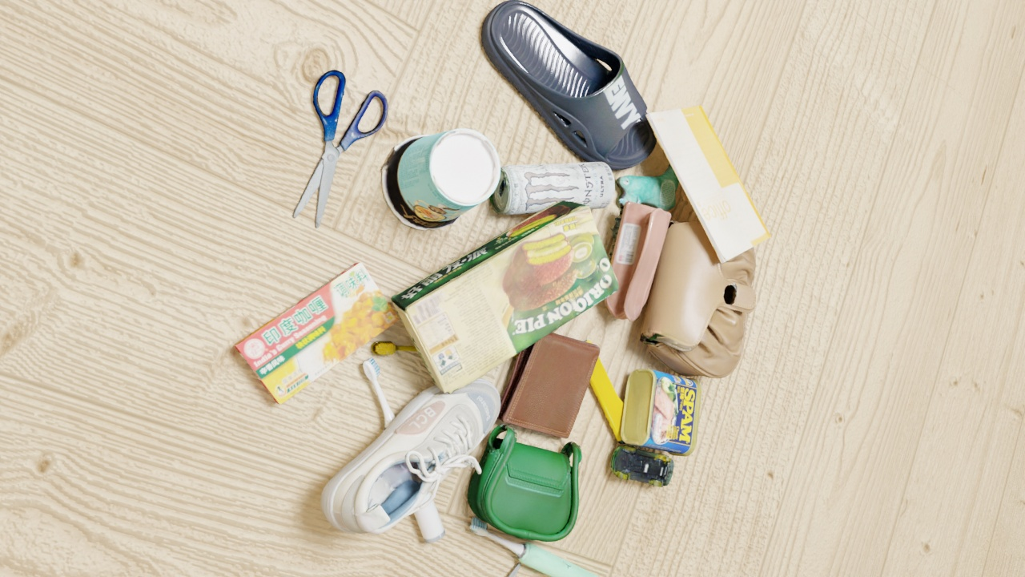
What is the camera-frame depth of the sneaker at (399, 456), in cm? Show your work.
Edge pixels: (341, 530), (491, 384)
Real size parallel to the image plane ≈ 22.2 cm
Size in pixels = √((491 − 341)² + (530 − 384)²) = 209 px
Focal length ≈ 730 px
Depth = focal length × real size / size in pixels = 730 × 22.2 / 209 = 77.5 cm
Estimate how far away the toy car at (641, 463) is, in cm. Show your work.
Edge pixels: (610, 458), (672, 473)
Real size parallel to the image plane ≈ 8.3 cm
Size in pixels = √((672 − 610)² + (473 − 458)²) = 64 px
Depth = focal length × real size / size in pixels = 730 × 8.3 / 64 = 94.7 cm
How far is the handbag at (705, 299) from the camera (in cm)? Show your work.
Edge pixels: (700, 225), (660, 361)
Real size parallel to the image plane ≈ 18.4 cm
Size in pixels = √((700 − 660)² + (361 − 225)²) = 142 px
Depth = focal length × real size / size in pixels = 730 × 18.4 / 142 = 94.6 cm
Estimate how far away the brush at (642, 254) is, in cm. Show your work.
Edge pixels: (649, 206), (618, 318)
Real size parallel to the image plane ≈ 14.6 cm
Size in pixels = √((649 − 618)² + (318 − 206)²) = 116 px
Depth = focal length × real size / size in pixels = 730 × 14.6 / 116 = 91.9 cm
